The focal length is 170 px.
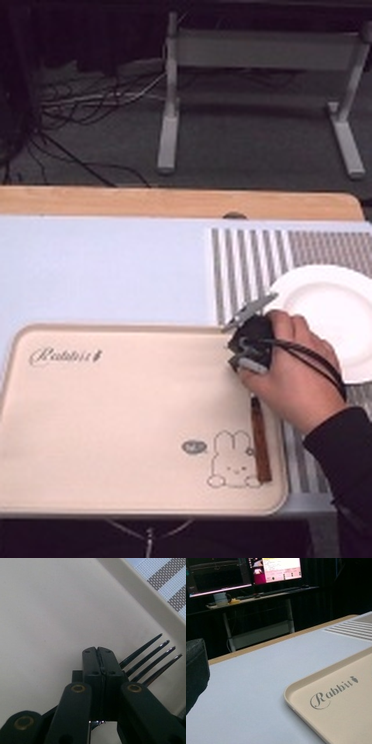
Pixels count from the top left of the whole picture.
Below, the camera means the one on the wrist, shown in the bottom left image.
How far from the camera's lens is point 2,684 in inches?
4.13

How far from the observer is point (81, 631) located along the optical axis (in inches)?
4.69

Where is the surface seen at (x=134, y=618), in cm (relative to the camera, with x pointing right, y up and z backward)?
(3.0, 2.4, -12.7)

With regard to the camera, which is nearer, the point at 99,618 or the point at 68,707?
the point at 68,707

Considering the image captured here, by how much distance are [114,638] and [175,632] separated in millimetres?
43

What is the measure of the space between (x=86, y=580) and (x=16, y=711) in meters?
0.104

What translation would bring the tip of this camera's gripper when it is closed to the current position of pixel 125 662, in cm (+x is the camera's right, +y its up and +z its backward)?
(2.1, 0.0, -0.5)

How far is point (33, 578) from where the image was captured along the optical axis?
0.121m

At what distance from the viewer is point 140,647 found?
0.123 metres

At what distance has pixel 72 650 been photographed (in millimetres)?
116

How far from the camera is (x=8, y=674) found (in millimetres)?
106

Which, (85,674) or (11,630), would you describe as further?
(11,630)

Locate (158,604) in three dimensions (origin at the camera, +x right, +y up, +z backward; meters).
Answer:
(0.045, 0.032, -0.120)

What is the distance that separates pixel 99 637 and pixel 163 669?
0.162 ft

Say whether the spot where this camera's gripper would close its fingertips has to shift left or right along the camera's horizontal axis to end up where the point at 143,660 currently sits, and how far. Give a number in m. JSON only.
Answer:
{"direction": "right", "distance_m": 0.034}

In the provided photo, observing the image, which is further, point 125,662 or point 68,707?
point 125,662

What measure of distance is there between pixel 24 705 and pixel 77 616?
0.070m

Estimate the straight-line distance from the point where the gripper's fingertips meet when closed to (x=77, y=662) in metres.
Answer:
0.012

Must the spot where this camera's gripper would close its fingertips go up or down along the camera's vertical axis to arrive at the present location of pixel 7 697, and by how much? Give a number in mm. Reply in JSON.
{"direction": "down", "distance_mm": 21}

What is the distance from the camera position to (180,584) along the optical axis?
0.140 m

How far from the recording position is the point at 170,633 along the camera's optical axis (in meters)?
0.125

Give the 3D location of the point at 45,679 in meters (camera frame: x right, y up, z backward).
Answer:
(-0.032, -0.019, -0.110)

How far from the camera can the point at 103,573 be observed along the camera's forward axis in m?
0.130

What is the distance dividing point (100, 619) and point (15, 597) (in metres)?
0.063

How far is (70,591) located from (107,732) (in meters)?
0.099
